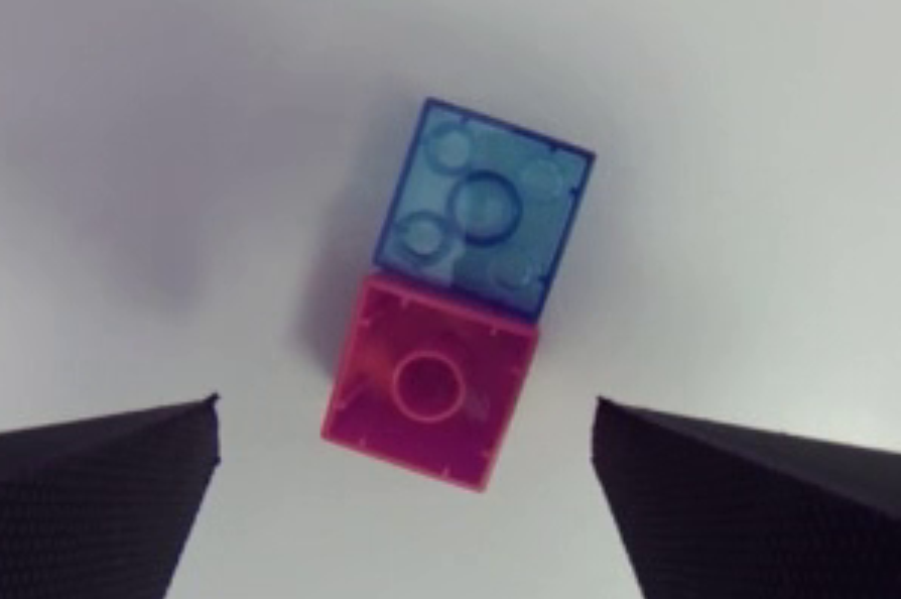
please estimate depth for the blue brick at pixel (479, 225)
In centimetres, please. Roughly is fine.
approx. 12 cm
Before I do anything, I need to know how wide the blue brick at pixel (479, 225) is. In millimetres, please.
approx. 30 mm
